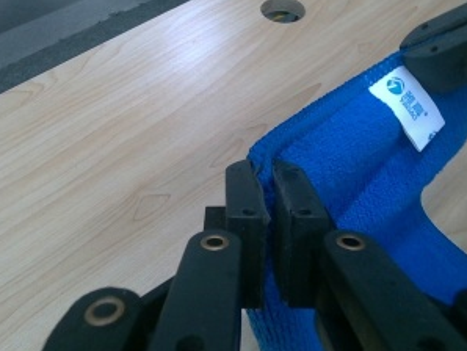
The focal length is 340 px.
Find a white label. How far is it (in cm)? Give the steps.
Position in the image: (400, 91)
Opposite edges: (386, 76), (434, 136)
Size in the image = sqrt((434 - 386)^2 + (136 - 76)^2) = 77 px
True size ≈ 3.3 cm
Depth = focal length * true size / size in the image = 340 * 3.3 / 77 = 14.6 cm
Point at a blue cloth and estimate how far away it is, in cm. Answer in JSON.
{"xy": [342, 138], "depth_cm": 11.1}
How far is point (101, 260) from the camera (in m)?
0.222
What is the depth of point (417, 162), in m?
0.152
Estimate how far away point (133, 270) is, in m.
0.218
